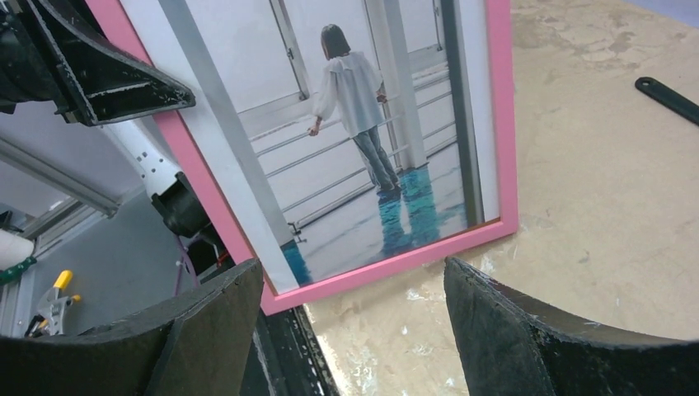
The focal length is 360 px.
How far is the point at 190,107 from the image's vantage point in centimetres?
30.9

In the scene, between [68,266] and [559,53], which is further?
[68,266]

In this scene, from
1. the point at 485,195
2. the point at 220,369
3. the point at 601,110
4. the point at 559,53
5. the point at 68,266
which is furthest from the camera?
the point at 68,266

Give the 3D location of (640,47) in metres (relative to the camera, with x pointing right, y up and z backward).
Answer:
(0.427, 0.233, -0.530)

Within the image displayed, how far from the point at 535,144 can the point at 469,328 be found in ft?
1.55

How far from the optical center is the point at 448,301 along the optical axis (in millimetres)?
137

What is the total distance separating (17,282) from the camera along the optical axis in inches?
30.46

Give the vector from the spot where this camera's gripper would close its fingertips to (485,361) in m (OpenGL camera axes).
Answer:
(0.038, -0.018, 0.049)

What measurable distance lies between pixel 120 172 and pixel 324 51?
2.197ft

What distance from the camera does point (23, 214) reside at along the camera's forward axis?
3.099 feet

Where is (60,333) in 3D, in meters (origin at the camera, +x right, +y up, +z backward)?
(-0.519, -0.229, -0.620)

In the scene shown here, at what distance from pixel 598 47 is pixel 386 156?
44.4cm

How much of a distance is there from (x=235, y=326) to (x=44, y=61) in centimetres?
28.7

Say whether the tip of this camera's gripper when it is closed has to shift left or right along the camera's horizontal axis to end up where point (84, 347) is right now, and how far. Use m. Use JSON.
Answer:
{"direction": "left", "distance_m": 0.037}

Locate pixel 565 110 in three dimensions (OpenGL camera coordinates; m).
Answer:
(0.307, 0.136, -0.522)

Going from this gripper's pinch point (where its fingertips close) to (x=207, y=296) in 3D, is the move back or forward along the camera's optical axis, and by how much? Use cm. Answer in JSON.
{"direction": "back", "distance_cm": 5.3}

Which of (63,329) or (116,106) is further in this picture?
(63,329)

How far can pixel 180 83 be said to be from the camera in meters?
0.29

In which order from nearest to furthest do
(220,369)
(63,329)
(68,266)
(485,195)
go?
(220,369) → (485,195) → (63,329) → (68,266)

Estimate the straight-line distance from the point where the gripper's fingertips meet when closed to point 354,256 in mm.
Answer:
273

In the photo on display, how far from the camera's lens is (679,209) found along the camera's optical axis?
406 mm

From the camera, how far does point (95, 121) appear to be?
287mm

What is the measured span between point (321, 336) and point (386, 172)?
0.808 ft

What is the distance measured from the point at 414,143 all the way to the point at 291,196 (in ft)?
0.45

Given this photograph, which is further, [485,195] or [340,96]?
[485,195]

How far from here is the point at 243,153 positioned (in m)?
0.34

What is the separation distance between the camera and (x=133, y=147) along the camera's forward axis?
0.52 m
